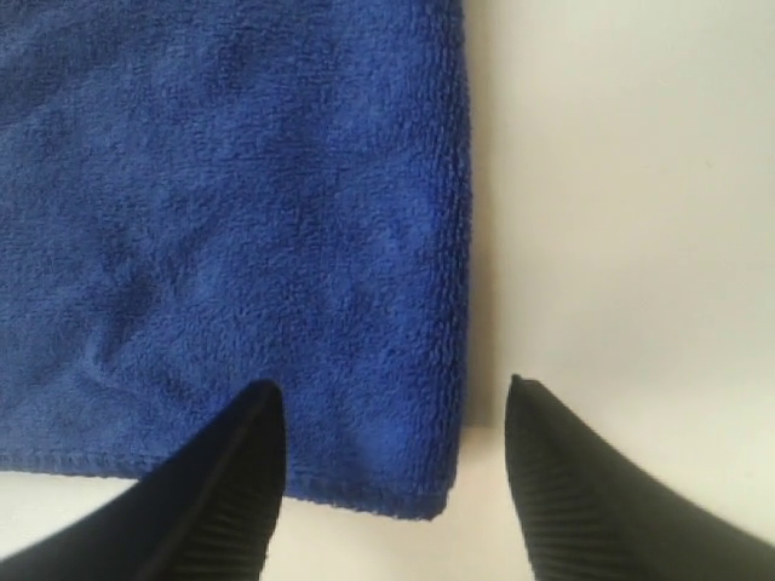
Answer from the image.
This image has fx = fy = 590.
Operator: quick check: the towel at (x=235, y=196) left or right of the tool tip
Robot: Left
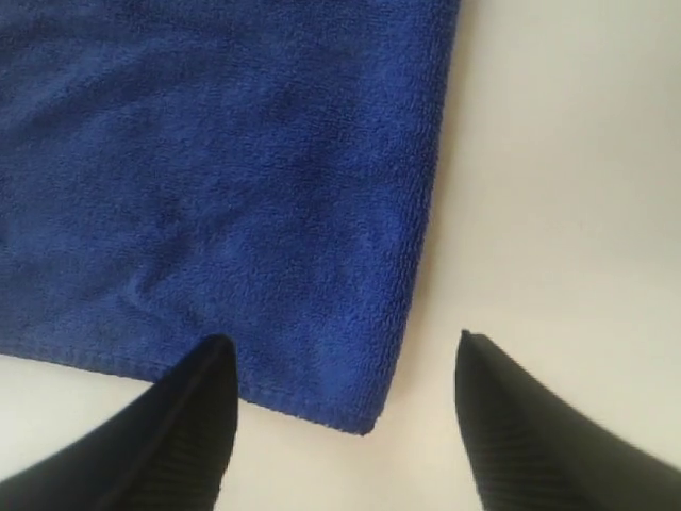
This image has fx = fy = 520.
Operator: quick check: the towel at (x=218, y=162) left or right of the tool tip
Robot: Left
